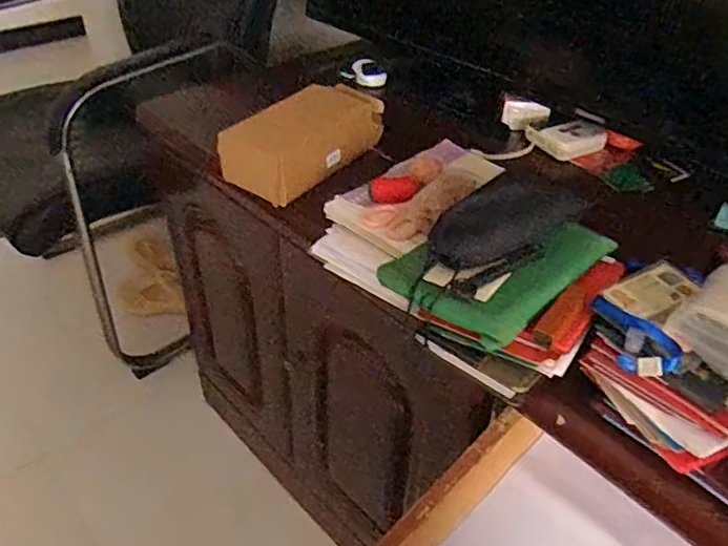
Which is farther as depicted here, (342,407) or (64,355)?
(64,355)

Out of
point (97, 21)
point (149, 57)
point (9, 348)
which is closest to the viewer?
point (149, 57)

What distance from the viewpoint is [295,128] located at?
2.363ft

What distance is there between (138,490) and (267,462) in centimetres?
44.7

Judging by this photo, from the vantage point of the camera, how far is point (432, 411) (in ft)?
2.235

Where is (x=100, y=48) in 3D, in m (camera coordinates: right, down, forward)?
(-0.931, -0.792, 2.132)

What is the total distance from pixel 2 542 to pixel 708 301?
140.7cm

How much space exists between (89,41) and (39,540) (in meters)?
1.608

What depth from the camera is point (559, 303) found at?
18.82 inches

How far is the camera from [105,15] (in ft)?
6.764

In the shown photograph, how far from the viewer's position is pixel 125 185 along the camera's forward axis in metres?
1.183

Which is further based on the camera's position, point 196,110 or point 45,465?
point 45,465

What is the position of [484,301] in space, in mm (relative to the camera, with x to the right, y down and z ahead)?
(95, 23, 476)

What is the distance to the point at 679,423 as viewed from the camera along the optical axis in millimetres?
426

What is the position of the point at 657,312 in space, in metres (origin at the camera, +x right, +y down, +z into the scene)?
(0.230, 0.031, 0.474)

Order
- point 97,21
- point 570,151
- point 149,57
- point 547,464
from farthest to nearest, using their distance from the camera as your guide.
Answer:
point 97,21 → point 149,57 → point 570,151 → point 547,464

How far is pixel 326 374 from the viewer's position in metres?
0.817

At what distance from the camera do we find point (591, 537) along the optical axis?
1.873 feet

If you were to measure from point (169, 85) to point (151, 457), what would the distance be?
0.822m

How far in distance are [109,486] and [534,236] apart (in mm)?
1213

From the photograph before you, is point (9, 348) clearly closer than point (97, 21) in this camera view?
Yes

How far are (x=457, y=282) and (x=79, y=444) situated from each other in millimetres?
1171

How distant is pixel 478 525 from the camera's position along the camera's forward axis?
1.933ft
